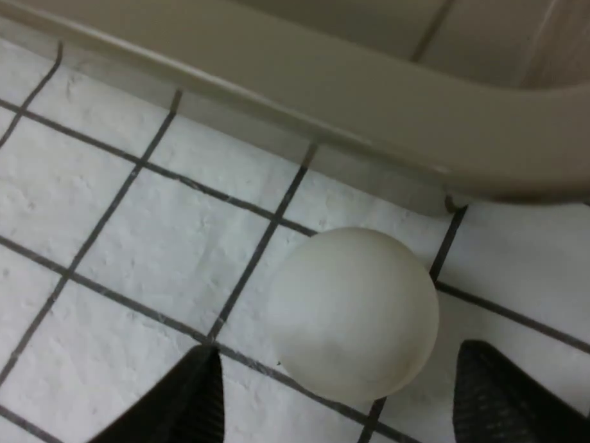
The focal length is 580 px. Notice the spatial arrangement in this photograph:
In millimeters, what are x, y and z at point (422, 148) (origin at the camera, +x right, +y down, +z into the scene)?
(16, -9, 72)

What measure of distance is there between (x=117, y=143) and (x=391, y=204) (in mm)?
89

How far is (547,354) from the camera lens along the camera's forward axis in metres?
0.145

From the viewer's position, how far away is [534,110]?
7.1 cm

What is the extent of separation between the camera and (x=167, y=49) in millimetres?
83

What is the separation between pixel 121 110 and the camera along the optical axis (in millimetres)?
193

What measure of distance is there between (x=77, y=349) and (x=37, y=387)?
0.045 feet

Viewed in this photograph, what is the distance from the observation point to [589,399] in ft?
0.457

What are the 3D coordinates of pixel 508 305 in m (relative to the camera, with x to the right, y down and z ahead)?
(0.056, 0.022, 0.151)

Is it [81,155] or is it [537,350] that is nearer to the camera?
[537,350]

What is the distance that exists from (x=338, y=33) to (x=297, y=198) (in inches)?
2.27

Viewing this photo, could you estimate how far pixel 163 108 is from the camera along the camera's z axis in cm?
19.2

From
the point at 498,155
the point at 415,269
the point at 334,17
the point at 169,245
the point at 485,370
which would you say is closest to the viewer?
the point at 498,155

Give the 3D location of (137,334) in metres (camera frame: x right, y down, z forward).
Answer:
(-0.043, 0.031, 0.161)

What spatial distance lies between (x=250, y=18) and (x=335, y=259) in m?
0.058

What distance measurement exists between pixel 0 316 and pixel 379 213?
0.365 feet

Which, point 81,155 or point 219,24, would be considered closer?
point 219,24

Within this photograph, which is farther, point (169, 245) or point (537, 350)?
point (169, 245)

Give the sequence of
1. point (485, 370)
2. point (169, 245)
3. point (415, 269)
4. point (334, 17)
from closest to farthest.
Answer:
point (485, 370) → point (415, 269) → point (169, 245) → point (334, 17)

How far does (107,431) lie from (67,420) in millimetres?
79

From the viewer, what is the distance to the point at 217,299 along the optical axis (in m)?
0.162

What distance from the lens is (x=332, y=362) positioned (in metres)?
0.120

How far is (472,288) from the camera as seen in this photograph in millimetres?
154
